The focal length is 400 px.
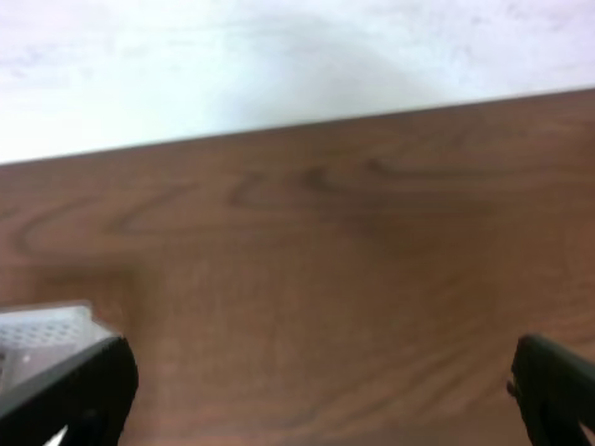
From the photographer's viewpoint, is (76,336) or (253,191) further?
(253,191)

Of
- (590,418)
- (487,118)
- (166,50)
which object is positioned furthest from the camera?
(487,118)

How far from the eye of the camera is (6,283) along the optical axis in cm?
44.1

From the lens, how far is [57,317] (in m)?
0.334

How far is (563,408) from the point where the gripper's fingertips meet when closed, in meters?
0.051

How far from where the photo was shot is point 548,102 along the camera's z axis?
52.0 centimetres

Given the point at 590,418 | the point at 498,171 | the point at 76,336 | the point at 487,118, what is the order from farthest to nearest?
1. the point at 487,118
2. the point at 498,171
3. the point at 76,336
4. the point at 590,418

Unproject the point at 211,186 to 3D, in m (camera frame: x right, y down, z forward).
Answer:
(-0.101, -0.043, 0.482)

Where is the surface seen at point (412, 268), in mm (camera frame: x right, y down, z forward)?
(124, 49, 430)

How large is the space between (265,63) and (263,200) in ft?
0.489

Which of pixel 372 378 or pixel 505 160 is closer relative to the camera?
pixel 372 378

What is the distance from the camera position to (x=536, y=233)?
0.442 m

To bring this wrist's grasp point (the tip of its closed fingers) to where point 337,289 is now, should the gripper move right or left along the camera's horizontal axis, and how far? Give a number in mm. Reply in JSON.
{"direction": "right", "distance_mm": 39}

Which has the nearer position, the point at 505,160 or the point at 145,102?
the point at 145,102

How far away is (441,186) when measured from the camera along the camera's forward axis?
472 mm

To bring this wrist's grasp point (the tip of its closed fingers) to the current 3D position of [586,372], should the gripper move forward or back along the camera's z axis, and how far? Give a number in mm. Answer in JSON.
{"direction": "back", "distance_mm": 25}

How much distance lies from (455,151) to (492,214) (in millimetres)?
93

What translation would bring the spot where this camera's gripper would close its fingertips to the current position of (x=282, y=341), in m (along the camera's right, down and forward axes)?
(-0.019, 0.084, 0.308)

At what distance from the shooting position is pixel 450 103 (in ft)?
1.697

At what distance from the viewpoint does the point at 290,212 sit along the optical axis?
0.464 metres

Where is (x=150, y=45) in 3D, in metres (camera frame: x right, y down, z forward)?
(-0.133, -0.162, 0.370)

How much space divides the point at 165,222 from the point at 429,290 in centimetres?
30.2

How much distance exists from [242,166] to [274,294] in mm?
164

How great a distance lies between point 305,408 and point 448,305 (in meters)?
0.177

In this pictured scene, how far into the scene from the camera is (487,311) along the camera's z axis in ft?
1.334

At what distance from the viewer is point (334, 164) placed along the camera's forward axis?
0.489 meters

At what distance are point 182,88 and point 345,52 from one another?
0.174 meters
